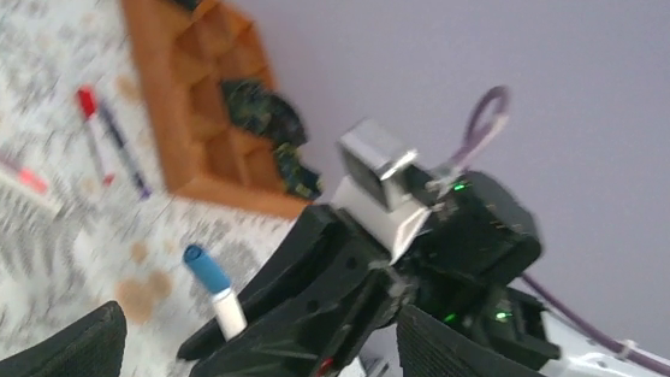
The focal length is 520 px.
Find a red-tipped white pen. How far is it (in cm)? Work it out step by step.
Position in the image: (86, 95)
Endpoints: (83, 85), (111, 181)
Size in the image = sqrt((111 - 83)^2 + (181 - 85)^2) = 100 px
True size ≈ 10.6 cm
Distance from the camera = focal length * true size / size in the image = 520 * 10.6 / 100 = 55.1 cm
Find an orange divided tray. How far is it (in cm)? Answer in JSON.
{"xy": [199, 49], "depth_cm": 69.5}
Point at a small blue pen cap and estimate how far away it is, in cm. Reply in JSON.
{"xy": [199, 261], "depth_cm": 24.4}
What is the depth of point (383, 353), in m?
0.870
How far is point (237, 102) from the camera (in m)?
0.678
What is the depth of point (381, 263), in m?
0.288
